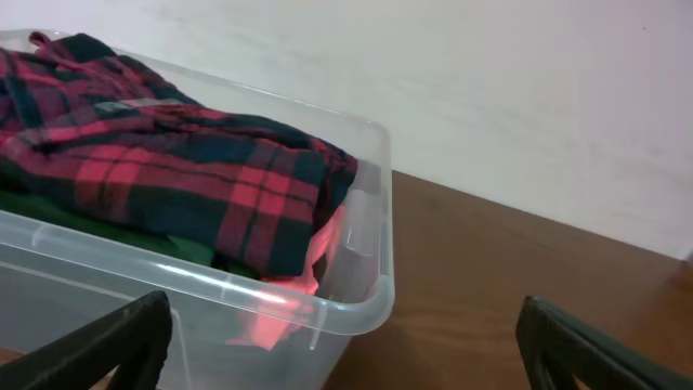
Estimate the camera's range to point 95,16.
23.6 inches.

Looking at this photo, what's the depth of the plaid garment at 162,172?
7.6 inches.

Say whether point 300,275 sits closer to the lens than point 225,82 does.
Yes.

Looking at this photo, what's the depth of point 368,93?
23.0 inches.

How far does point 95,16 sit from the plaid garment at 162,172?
23.5 inches.

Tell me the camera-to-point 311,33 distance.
21.9 inches.

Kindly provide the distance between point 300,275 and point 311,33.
18.2 inches.

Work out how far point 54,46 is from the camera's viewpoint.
12.2 inches.

